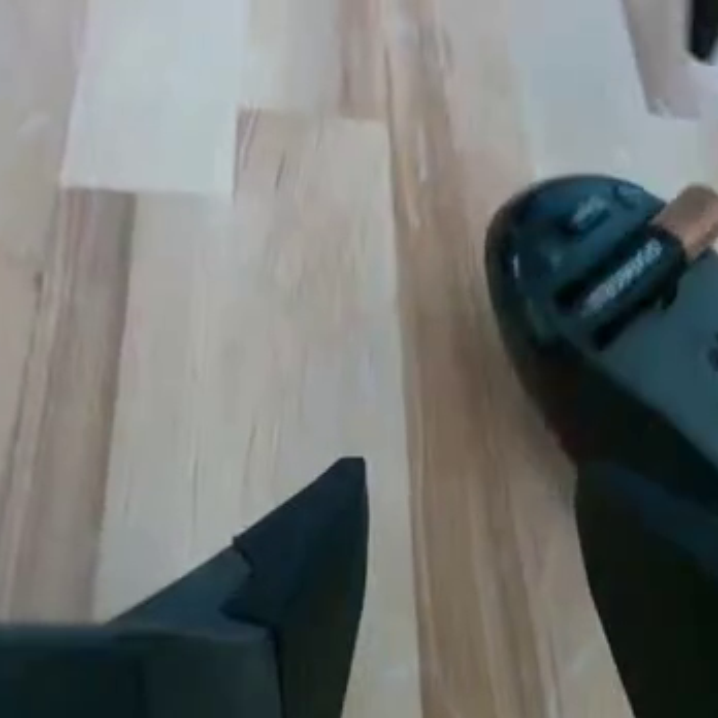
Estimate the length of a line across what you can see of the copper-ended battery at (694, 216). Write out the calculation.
Actual span: about 1.3 cm
Edge pixels: (676, 199), (716, 238)
Apparent span = sqrt((716 - 676)^2 + (238 - 199)^2) = 56 px
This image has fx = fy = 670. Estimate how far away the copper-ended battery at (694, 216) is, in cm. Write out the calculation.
Distance = focal length * actual span / apparent span = 670 * 1.3 / 56 = 15.6 cm
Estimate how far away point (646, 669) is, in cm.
8.2
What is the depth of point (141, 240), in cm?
17.5
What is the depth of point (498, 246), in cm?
15.9
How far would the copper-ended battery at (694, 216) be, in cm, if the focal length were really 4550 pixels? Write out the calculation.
Distance = focal length * actual span / apparent span = 4550 * 1.3 / 56 = 105.6 cm
